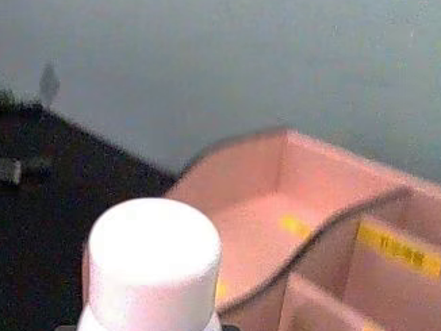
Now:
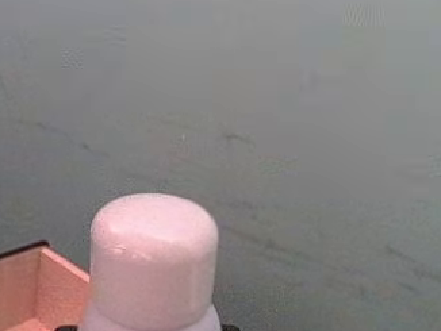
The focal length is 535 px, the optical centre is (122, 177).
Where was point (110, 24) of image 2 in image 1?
out of view
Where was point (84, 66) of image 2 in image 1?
out of view
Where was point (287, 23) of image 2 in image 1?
out of view
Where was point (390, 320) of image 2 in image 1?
out of view
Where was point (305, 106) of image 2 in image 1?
out of view
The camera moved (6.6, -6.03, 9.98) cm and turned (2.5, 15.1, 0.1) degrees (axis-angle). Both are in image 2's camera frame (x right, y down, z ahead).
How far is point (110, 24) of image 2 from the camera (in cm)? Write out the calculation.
In image 1: out of view, so can't triangulate
Depth by eye ≈ 37.3 cm
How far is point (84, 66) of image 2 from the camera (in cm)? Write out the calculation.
In image 1: out of view, so can't triangulate
Depth by eye ≈ 39.8 cm
